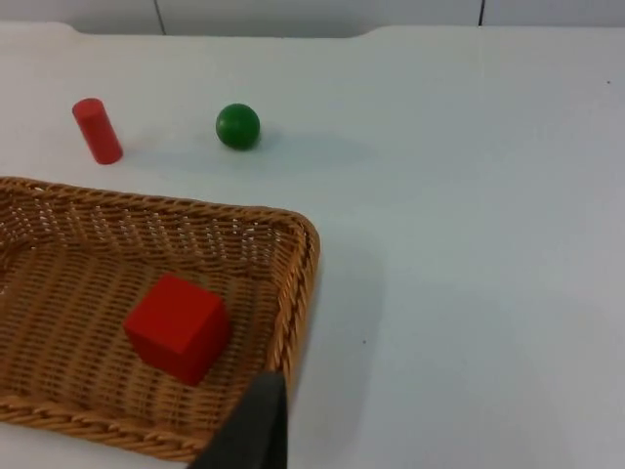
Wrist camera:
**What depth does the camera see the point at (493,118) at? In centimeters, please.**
60.9

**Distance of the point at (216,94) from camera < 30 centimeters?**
No.

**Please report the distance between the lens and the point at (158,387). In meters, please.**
0.417

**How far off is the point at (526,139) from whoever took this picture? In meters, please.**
0.584

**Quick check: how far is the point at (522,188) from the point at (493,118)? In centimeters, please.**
10.4

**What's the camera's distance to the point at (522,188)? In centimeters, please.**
54.0

